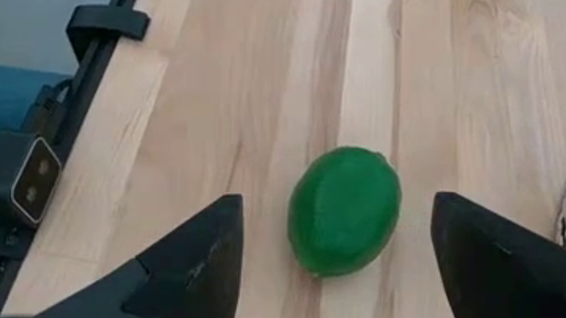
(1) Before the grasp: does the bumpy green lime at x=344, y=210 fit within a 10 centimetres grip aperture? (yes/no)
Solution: yes
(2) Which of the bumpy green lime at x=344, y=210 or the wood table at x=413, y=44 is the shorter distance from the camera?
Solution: the bumpy green lime
